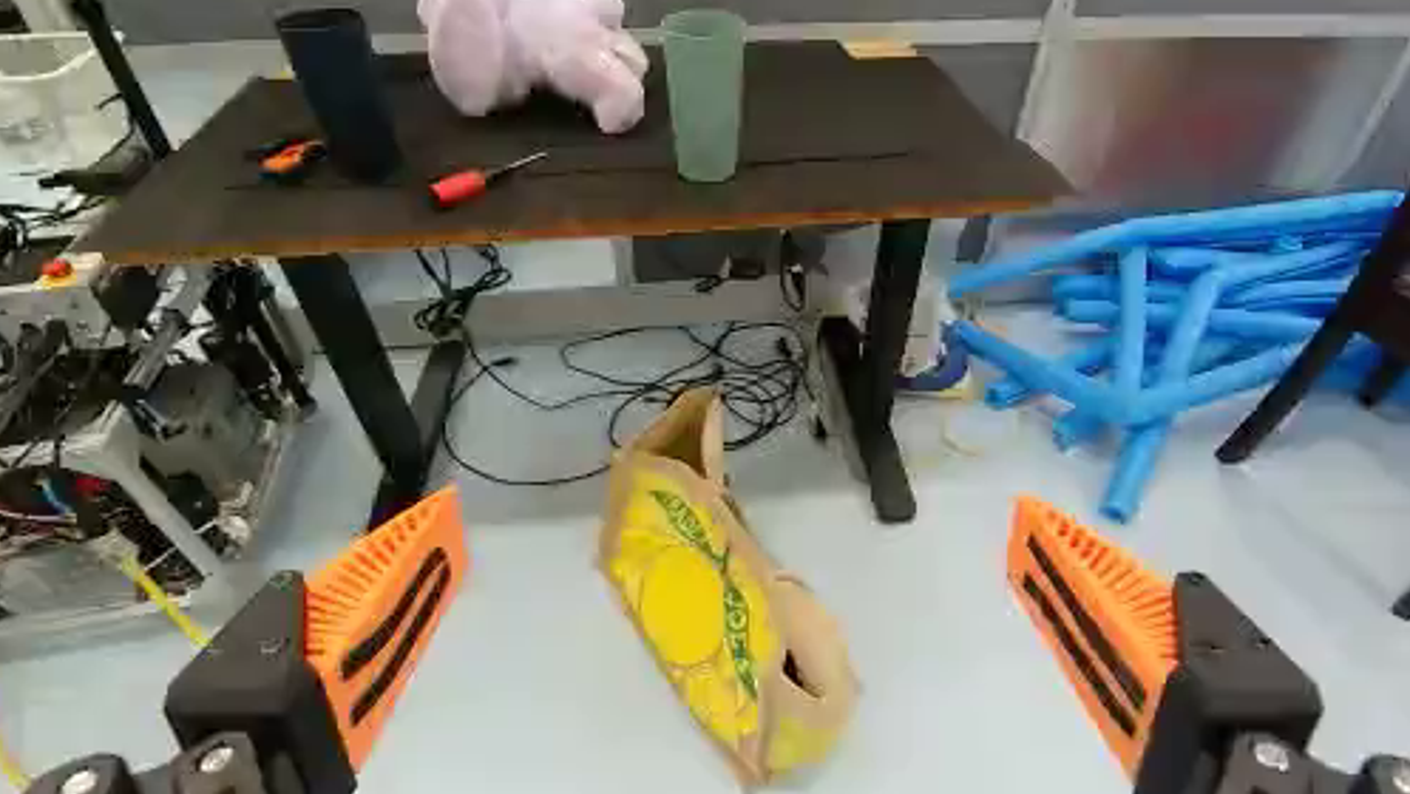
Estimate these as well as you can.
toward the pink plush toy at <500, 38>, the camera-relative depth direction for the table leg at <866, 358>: closer
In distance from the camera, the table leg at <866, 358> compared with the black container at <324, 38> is farther.
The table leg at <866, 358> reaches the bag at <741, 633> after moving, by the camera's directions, 231 mm left, 353 mm down and 388 mm back.
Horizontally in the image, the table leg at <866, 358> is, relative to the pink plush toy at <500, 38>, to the right.
